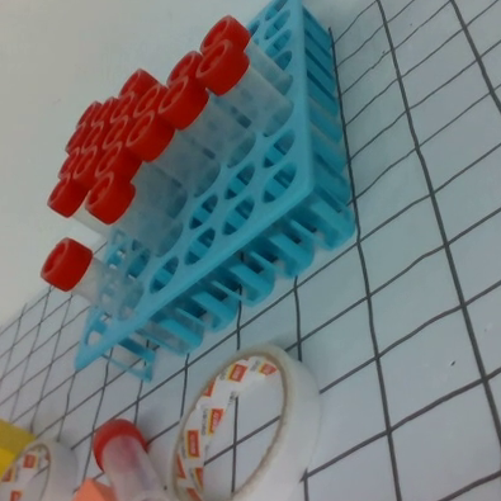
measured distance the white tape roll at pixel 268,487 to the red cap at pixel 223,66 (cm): 21.0
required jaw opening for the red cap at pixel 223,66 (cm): 2.6
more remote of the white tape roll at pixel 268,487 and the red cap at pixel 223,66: red cap
